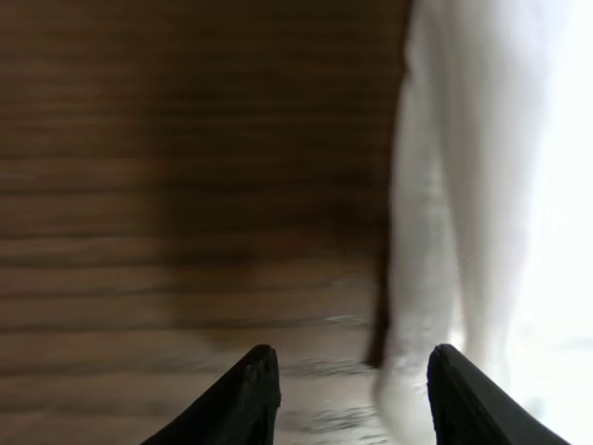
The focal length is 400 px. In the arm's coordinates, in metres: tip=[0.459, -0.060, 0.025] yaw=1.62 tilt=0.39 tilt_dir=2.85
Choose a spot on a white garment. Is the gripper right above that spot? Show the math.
White garment: pixel (542, 118)
Where the gripper would land: (338, 320)
Error right in the picture: about 0.066 m
Error up in the picture: about 0.066 m
Picture right, in the arm's axes = (cos(yaw), sin(yaw)) = (cos(1.62), sin(1.62)) = (-0.049, 0.999)
Picture up, in the arm's axes = (-sin(yaw), cos(yaw)) = (-0.999, -0.049)
Move = error right * picture right + error up * picture up = 0.066 * (-0.049, 0.999) + 0.066 * (-0.999, -0.049) = (-0.069, 0.063) m
Target = tip + move = (0.459, -0.060) + (-0.069, 0.063) = (0.390, 0.003) m
Length of the move = sqrt((-0.069)^2 + 0.063^2) = 0.093 m
Lined up (within 0.02 m)? 0.093 >= 0.02, so no
